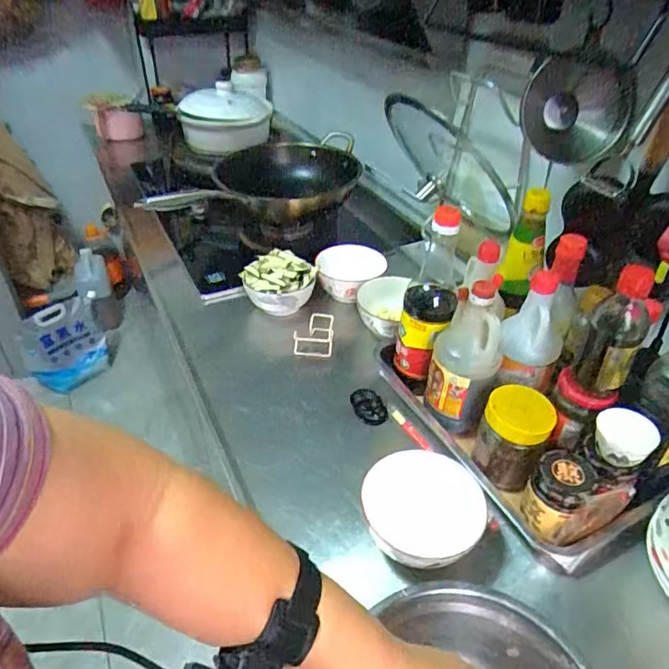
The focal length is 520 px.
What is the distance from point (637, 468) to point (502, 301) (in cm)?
29.2

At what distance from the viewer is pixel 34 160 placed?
7.095 feet

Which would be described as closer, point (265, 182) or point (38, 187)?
point (265, 182)

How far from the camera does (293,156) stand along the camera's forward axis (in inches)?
50.06

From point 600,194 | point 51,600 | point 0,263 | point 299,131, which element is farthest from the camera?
point 0,263

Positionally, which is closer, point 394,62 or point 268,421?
point 268,421

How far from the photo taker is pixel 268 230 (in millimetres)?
1149

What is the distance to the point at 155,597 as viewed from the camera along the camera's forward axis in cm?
30.7

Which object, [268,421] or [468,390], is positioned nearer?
[468,390]

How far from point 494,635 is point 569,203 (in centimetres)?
52.8

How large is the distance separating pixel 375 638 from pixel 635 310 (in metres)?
0.41

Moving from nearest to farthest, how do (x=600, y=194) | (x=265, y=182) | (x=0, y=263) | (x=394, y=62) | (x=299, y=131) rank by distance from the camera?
(x=600, y=194) < (x=394, y=62) < (x=265, y=182) < (x=299, y=131) < (x=0, y=263)

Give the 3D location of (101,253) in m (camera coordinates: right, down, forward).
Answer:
(-1.043, -0.365, 2.322)

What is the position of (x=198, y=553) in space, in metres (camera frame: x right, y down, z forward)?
(-0.080, 0.129, 0.304)

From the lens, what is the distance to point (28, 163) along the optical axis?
201.2cm

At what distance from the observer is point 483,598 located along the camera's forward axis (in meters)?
0.48

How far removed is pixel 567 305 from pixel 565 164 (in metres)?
0.22

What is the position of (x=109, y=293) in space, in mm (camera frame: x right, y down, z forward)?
(-1007, -183, 2317)

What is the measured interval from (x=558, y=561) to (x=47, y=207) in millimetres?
2215

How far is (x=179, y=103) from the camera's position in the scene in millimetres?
1303

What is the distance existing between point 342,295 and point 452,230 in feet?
1.16

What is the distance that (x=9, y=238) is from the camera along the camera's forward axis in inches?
77.79

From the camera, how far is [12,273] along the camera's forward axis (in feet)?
6.60
